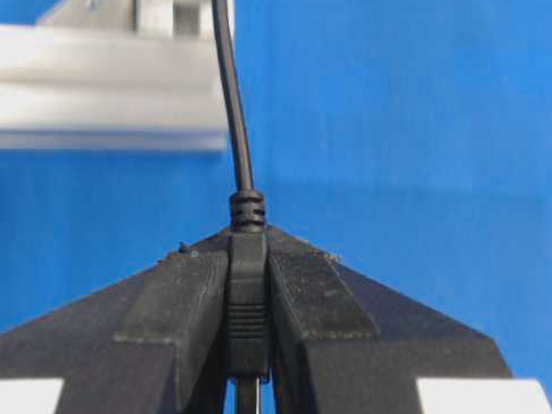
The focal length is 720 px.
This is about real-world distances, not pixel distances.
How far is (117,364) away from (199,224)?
0.532 ft

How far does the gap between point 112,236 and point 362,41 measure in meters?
0.11

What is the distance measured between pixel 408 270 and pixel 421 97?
0.06 m

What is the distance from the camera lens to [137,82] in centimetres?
21.5

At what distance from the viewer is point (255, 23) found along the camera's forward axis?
0.830ft

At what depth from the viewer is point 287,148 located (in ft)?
0.81

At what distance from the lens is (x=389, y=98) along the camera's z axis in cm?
25.8

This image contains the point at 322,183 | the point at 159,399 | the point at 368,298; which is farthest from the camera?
the point at 322,183

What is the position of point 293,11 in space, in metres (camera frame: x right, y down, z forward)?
(0.006, -0.069, 0.257)

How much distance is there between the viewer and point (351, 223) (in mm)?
245

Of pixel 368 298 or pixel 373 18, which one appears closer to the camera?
pixel 368 298

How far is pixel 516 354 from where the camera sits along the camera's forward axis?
0.25 meters

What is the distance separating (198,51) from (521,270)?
134 millimetres

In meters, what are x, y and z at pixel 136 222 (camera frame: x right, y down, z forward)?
(-0.045, 0.005, 0.229)

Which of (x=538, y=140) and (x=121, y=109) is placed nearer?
(x=121, y=109)

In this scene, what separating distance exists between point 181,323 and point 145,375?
0.046 feet

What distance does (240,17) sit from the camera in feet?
0.83

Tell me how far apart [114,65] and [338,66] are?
0.08 meters

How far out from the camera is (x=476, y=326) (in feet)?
0.81

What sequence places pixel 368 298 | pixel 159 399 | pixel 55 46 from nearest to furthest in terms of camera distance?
1. pixel 159 399
2. pixel 368 298
3. pixel 55 46

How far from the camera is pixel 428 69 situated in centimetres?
26.4

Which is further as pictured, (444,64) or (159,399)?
(444,64)

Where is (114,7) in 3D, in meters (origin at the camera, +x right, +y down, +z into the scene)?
(-0.049, -0.061, 0.218)
